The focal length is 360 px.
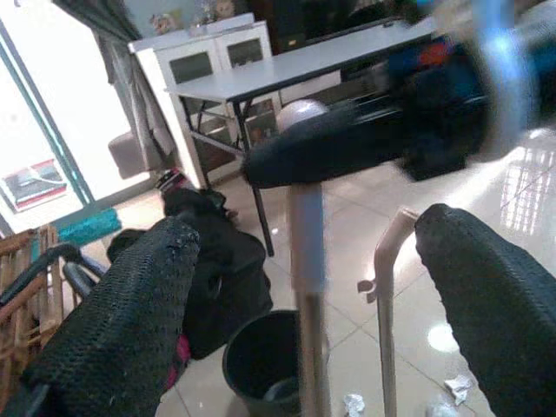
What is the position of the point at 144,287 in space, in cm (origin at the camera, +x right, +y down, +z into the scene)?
(-2.7, 1.6, 6.9)

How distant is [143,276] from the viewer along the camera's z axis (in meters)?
0.070

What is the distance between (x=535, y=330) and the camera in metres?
0.061

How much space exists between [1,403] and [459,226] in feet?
3.575

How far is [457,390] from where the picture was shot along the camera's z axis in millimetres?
903

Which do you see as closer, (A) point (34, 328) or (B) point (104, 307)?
(B) point (104, 307)

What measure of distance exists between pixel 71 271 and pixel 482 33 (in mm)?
1079

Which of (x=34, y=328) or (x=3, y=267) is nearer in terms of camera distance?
(x=34, y=328)

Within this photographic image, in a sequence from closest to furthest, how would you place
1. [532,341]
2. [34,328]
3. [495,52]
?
[532,341] → [495,52] → [34,328]

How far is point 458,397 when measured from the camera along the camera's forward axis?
0.892m

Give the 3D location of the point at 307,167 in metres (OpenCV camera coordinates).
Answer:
(0.011, -0.017, 0.156)

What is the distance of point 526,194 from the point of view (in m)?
1.539

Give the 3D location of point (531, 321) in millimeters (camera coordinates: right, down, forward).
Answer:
(43, 20, 61)

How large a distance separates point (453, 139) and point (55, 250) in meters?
1.070

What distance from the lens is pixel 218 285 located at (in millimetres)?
1048

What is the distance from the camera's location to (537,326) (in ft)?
0.200

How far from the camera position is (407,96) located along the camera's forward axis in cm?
14.7

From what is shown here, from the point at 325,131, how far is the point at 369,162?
0.083 feet

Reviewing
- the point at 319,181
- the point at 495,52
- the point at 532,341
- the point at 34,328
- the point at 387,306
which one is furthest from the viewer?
the point at 34,328

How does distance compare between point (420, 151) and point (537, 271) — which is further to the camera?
point (420, 151)

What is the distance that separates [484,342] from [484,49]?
0.111m

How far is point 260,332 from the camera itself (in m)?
0.929
